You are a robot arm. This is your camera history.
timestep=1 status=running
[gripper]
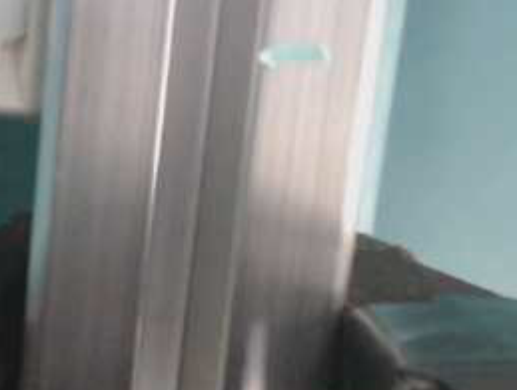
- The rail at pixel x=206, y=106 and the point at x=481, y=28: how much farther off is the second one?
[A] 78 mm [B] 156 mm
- [A] 78 mm
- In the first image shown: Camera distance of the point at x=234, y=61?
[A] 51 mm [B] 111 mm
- [B] 111 mm
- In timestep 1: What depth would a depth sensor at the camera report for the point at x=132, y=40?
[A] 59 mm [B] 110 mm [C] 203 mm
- [B] 110 mm
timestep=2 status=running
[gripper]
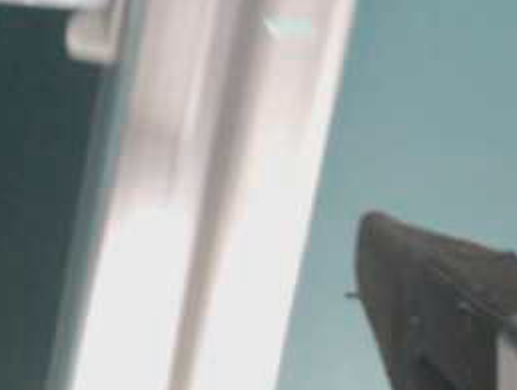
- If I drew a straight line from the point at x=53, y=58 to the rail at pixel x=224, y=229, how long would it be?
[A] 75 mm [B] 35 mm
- [A] 75 mm
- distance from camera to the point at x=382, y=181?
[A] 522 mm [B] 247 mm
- [B] 247 mm
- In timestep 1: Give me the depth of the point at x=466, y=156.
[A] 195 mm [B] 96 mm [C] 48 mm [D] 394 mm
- [A] 195 mm
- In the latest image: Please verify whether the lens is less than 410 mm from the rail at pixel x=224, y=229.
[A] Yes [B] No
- [A] Yes
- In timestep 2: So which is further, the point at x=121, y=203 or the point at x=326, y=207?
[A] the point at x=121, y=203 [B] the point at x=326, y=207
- [B] the point at x=326, y=207
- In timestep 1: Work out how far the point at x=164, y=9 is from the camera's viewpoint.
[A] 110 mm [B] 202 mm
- [A] 110 mm
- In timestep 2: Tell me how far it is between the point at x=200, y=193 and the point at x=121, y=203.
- 11 mm
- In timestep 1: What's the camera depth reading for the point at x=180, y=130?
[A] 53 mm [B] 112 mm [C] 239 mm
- [B] 112 mm
